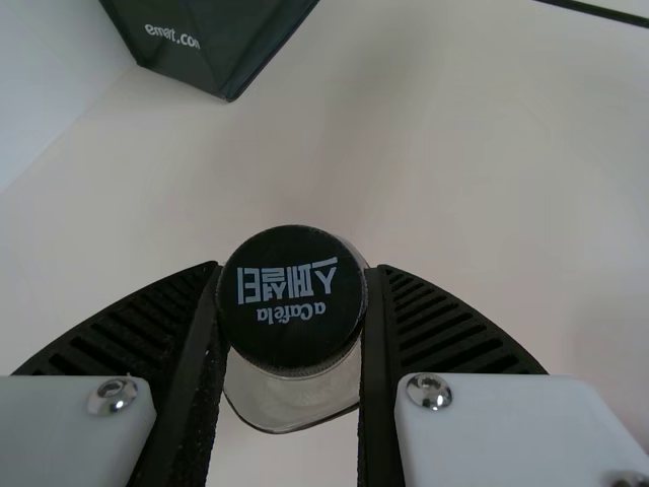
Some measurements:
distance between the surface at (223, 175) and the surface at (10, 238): 19.9 cm
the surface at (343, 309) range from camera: 10.1 cm
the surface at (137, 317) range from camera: 9.5 cm
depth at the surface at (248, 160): 37.3 cm
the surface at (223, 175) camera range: 36.8 cm
